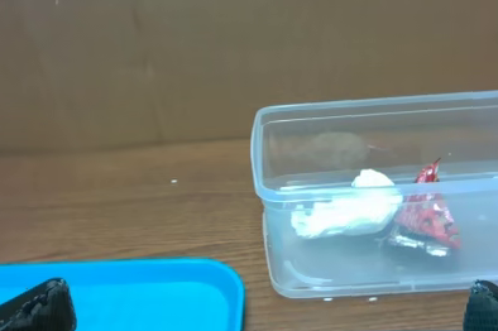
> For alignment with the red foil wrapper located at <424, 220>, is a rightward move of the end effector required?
Yep
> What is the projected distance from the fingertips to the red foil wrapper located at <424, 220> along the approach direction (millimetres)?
178 mm ahead.
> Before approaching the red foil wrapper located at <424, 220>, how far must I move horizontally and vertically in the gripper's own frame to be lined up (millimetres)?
Move 113 mm right and 98 mm down.
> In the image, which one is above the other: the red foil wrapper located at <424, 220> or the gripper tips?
The red foil wrapper located at <424, 220> appears above the gripper tips in the image.
